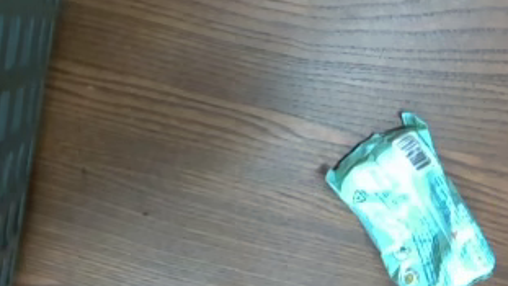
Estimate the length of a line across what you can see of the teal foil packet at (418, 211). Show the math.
Real size ≈ 6.6 cm
Edge pixels: (372, 241), (455, 188)
Apparent size = √((455 - 372)² + (241 - 188)²) = 98 px
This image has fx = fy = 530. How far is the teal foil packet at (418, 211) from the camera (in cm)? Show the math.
Distance = focal length · real size / apparent size = 530 · 6.6 / 98 = 35.7 cm
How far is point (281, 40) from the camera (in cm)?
36.8
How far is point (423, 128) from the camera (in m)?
0.363
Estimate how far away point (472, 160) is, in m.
0.378
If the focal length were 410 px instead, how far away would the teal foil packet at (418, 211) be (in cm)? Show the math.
Distance = focal length · real size / apparent size = 410 · 6.6 / 98 = 27.6 cm
